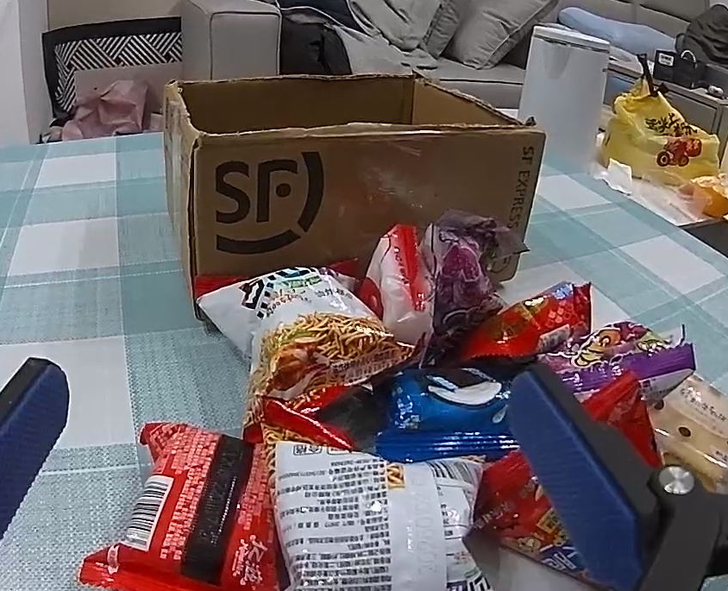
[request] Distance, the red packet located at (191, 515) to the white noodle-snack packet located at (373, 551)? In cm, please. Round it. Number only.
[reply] 7
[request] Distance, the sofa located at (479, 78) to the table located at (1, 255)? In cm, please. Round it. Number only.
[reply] 180
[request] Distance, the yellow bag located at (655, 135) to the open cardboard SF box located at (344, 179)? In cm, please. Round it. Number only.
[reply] 97
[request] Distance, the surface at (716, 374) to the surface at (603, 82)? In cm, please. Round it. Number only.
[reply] 76
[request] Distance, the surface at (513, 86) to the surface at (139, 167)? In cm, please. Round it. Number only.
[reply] 168
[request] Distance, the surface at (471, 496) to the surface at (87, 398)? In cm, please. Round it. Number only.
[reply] 21
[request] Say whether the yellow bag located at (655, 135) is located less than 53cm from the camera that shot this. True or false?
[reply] False
